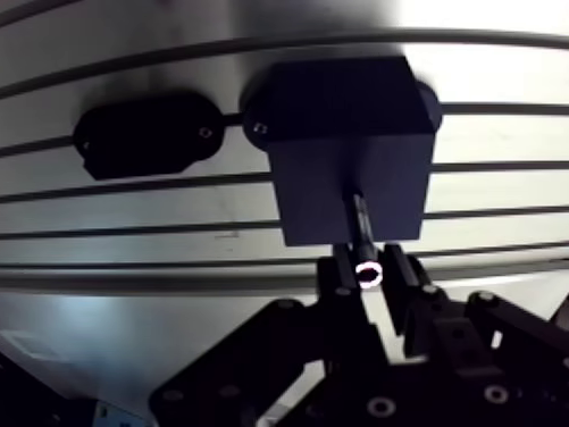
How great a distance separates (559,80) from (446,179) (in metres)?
0.108

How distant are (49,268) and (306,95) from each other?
34.0 centimetres

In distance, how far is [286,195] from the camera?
0.210 m

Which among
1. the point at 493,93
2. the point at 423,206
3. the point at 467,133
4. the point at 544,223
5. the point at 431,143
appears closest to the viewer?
the point at 431,143

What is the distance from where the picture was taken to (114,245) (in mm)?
365

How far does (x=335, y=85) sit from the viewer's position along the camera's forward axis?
0.690 ft

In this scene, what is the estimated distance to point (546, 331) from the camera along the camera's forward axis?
4.27 inches

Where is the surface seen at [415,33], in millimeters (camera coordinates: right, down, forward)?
(72, -100, 218)

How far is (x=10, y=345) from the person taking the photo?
1.822 ft

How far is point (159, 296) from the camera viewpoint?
0.402m

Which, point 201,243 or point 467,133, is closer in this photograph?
point 467,133

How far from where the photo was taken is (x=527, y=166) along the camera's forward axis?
282 millimetres

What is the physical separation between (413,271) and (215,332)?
344 mm

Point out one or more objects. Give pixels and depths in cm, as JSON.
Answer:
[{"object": "block", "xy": [150, 135], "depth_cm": 25.3}]

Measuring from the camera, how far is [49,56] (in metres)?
0.225

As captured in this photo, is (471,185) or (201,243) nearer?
(471,185)

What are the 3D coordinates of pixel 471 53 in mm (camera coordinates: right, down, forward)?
(106, -91, 219)

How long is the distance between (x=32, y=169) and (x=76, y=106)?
83mm
